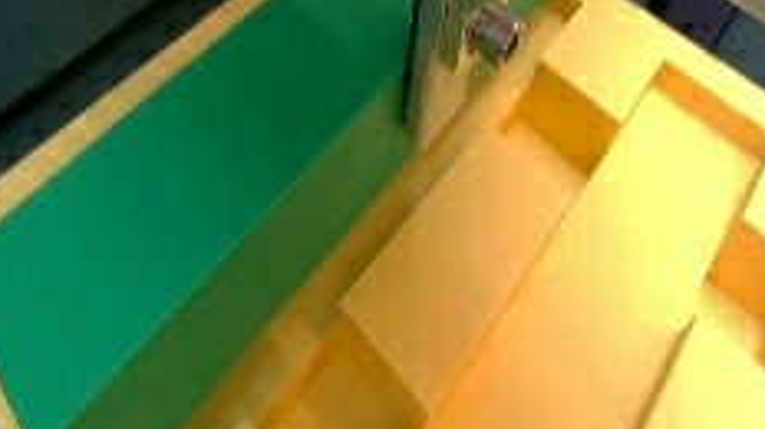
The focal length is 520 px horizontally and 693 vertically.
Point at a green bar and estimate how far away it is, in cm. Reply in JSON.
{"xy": [110, 301], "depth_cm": 9.2}
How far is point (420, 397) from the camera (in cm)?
13.2
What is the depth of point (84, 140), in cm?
16.8
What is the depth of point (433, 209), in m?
0.157
